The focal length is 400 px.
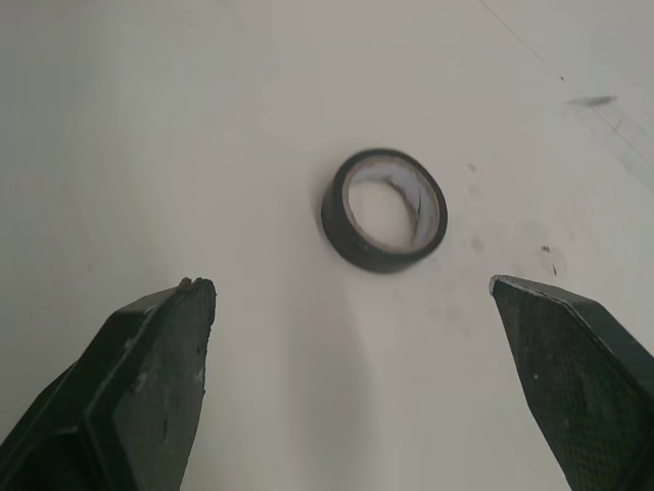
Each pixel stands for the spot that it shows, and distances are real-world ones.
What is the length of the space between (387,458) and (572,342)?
0.083 m

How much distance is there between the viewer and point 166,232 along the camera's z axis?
133 mm

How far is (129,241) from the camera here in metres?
0.129

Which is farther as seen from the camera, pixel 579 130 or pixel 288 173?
pixel 579 130

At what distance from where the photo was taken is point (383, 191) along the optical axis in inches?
6.55

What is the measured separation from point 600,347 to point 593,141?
21.5 centimetres

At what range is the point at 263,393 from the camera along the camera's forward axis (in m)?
0.124

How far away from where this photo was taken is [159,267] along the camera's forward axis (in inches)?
5.04

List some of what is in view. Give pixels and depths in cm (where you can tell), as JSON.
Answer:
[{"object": "small black tape roll", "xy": [360, 255], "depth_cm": 14.9}, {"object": "cream counter", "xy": [154, 123]}]

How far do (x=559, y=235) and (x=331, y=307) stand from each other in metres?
0.124

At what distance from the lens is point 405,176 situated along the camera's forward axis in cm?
16.8

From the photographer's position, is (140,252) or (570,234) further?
(570,234)

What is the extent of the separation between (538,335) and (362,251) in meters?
0.075

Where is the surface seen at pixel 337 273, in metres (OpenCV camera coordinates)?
(0.004, 0.011, 0.148)

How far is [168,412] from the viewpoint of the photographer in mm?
67

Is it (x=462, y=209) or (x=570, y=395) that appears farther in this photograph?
(x=462, y=209)

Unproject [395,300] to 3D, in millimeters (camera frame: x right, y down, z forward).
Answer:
(26, 22, 151)

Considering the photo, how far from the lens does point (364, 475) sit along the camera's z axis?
0.125 metres
